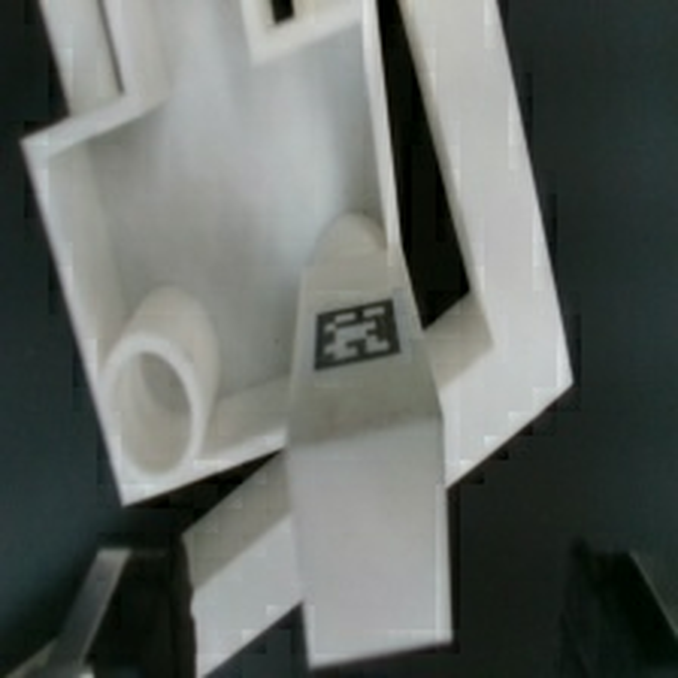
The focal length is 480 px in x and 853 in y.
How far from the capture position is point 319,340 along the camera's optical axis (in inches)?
4.47

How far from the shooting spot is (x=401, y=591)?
9.5 centimetres

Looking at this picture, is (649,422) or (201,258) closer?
(201,258)

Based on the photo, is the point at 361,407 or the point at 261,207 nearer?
the point at 361,407

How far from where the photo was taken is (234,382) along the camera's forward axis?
182 mm

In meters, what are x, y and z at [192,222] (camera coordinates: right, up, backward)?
(-0.054, 0.022, -0.171)

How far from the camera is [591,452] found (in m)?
0.20

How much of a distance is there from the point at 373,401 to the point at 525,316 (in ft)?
0.26

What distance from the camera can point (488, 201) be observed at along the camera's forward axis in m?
0.14

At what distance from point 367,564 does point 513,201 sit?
0.276 feet

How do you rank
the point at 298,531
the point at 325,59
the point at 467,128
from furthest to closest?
the point at 325,59
the point at 467,128
the point at 298,531

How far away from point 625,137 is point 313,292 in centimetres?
11.8

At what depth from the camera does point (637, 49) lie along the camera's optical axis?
0.533 feet

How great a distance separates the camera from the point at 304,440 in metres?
0.09

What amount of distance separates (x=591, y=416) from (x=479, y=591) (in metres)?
0.06

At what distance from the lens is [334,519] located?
0.09 metres

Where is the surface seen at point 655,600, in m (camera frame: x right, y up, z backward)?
(0.046, -0.022, -0.071)

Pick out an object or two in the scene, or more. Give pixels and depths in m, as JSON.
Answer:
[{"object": "flat panel", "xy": [137, 228], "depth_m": 0.167}, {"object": "square leg", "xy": [370, 455], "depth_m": 0.088}]
